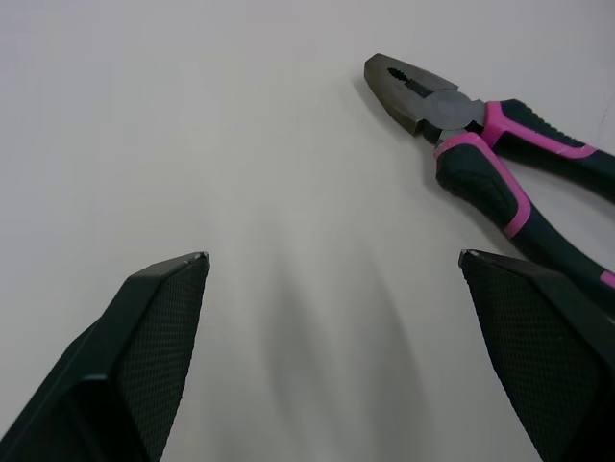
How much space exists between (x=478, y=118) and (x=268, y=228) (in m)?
0.10

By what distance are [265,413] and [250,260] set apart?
60mm

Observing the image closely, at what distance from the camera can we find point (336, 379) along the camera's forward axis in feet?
0.46

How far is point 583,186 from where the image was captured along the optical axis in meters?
0.15

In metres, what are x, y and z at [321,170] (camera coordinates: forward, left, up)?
(0.177, -0.008, 0.030)

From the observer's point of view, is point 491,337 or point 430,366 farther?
point 430,366

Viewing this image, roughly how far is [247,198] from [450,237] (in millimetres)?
91

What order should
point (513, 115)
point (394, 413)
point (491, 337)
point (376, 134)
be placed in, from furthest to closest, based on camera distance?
point (376, 134)
point (513, 115)
point (394, 413)
point (491, 337)

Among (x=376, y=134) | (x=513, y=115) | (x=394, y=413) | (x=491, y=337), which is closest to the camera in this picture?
(x=491, y=337)

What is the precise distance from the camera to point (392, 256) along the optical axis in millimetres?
155

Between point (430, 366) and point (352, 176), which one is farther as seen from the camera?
point (352, 176)

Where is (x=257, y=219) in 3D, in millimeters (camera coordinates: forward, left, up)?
(170, 22, 7)

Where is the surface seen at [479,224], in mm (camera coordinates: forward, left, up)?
(158, -74, 4)

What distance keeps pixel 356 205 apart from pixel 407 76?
0.214 ft

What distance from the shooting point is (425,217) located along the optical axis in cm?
16.1

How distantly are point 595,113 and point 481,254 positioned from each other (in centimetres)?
13.5

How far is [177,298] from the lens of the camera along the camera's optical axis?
78 mm

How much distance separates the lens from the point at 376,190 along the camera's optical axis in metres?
0.17

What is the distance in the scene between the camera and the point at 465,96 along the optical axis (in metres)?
0.16

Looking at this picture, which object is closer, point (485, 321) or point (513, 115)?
point (485, 321)

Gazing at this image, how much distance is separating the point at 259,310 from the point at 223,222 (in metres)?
0.04

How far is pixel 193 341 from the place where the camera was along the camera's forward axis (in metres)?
0.09

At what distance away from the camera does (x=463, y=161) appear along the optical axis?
15.0 centimetres
